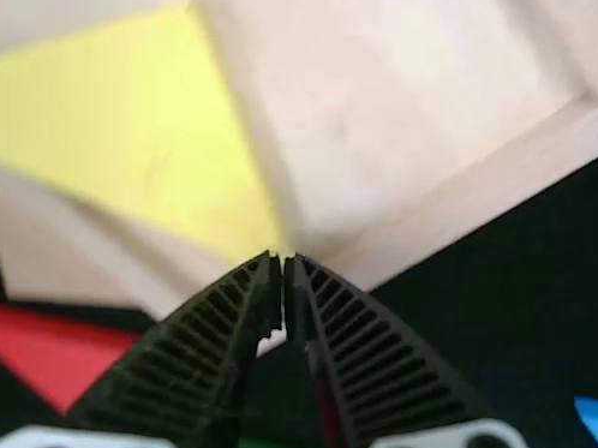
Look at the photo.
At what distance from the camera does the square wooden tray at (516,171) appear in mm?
117
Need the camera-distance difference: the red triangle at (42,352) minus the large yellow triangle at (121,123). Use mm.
30
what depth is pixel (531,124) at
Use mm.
115
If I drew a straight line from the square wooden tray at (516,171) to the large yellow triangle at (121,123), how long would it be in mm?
88
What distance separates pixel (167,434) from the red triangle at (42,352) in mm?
87
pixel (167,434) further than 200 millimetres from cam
no
